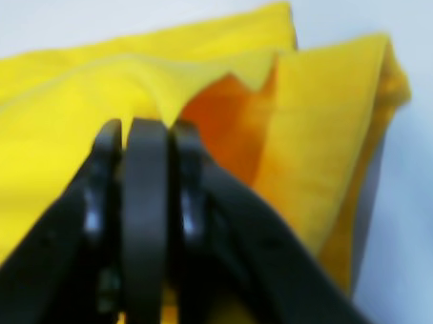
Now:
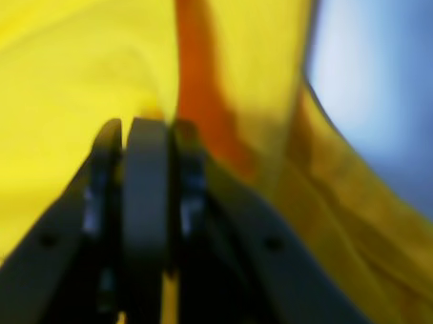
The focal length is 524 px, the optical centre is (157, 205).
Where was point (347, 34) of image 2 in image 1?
out of view
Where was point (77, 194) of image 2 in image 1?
on the gripper
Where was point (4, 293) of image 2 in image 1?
on the gripper
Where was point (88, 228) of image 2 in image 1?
on the gripper
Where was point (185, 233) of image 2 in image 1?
on the gripper
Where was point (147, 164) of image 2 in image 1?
on the gripper
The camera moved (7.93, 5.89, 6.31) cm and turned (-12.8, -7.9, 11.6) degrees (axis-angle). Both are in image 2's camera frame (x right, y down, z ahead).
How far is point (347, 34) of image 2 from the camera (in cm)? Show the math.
Match in image 1: out of view, so can't triangulate
Depth by eye ≈ 13.4 cm
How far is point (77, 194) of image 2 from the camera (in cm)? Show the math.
Match in image 1: it moves with the camera, so can't triangulate
Depth by eye ≈ 9.4 cm
